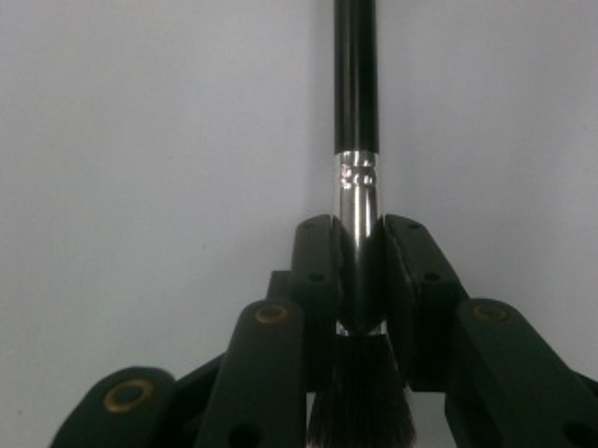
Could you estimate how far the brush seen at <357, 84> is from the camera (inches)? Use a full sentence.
From where the picture was taken, the brush seen at <357, 84> is about 3.6 inches away.

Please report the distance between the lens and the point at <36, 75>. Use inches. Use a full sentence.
The point at <36, 75> has a depth from the camera of 4.8 inches.

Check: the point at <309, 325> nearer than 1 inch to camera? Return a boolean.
False

